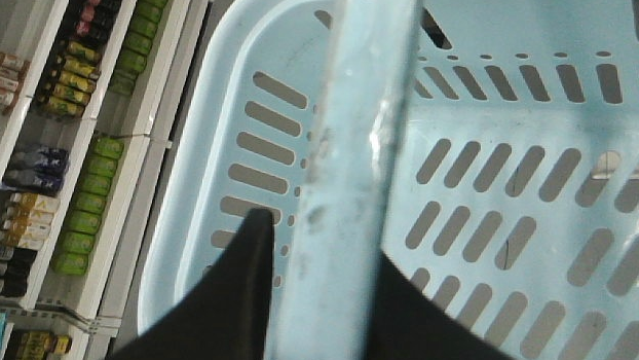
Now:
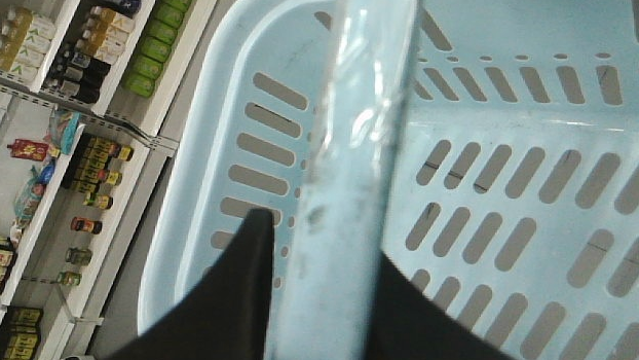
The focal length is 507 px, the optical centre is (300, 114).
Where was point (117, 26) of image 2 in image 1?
[40, 208]
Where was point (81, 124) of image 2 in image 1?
[10, 324]
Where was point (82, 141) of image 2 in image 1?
[13, 339]
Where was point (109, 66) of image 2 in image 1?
[35, 252]
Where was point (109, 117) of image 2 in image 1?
[41, 305]
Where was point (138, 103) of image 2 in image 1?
[72, 283]
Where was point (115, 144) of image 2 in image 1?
[51, 336]
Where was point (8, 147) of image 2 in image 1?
out of view
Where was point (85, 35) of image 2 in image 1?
[6, 226]
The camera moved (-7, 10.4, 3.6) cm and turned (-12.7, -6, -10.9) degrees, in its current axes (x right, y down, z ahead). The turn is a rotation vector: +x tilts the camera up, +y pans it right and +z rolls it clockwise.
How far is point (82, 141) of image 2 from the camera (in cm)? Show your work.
In image 1: (13, 339)
Lens distortion: small
Corrected for the turn = (13, 339) rotated by (12.7, 6, 10.9) degrees = (70, 161)
Disparity in y = 161 − 141 = 20 px
Pixels from centre = 161 − 114 = 47 px
Depth = (focal length × move down − pixels from centre × move ahead) ÷ disparity = (507 × 10.4 − 47 × 3.6) ÷ 20 = (5272.8 − 169.2) ÷ 20 = 5103.6 ÷ 20 = 255.2 cm
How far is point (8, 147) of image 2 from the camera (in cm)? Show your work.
In image 1: out of view, so can't triangulate
Depth ≈ 247.2 cm
